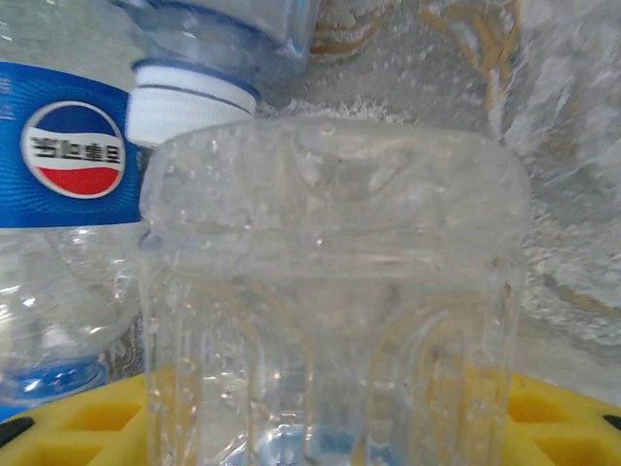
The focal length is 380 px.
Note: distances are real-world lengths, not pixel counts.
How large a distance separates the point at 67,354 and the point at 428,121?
125 millimetres

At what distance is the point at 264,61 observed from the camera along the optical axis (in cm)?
9.7

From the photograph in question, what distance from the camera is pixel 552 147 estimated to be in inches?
3.79

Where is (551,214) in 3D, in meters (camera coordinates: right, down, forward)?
(0.062, -0.005, 0.097)

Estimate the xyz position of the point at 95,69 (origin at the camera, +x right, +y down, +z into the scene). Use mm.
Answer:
(-88, -67, 152)

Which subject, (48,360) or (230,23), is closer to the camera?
(230,23)

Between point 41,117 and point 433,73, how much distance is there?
106mm

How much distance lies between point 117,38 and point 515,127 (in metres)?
0.147

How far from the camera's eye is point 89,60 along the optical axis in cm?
15.3

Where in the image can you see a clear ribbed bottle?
(330, 291)

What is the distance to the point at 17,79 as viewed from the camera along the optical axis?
94 mm

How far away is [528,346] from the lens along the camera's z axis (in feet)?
0.325

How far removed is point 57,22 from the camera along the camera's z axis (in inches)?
6.26

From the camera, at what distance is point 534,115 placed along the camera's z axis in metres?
0.098

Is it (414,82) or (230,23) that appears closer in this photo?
(230,23)

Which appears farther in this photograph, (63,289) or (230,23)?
(63,289)

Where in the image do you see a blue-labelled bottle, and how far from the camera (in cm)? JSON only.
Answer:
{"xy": [68, 165], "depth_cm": 10.1}

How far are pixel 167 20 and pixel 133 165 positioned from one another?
0.053 metres

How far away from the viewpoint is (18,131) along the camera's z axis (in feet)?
0.310
